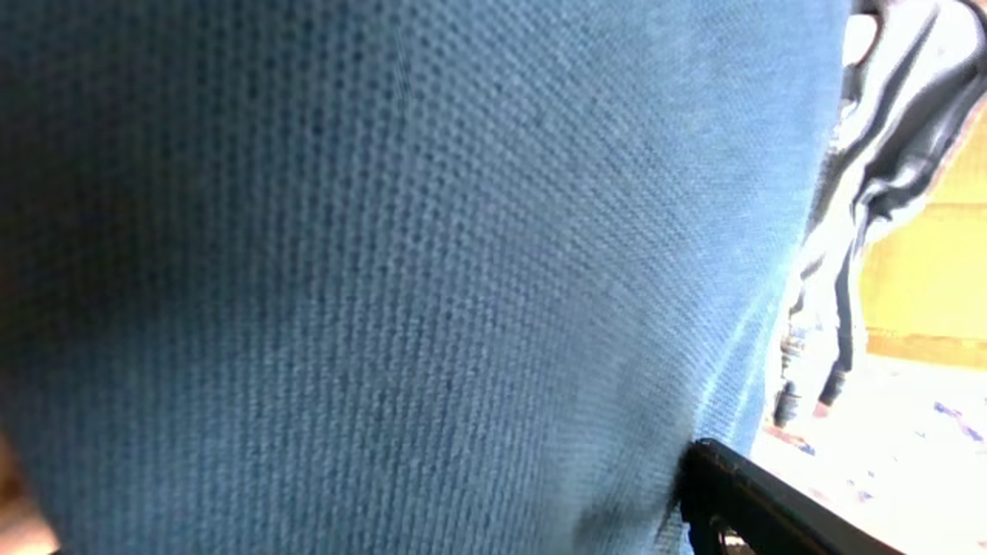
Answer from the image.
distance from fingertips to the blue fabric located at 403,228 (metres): 0.05
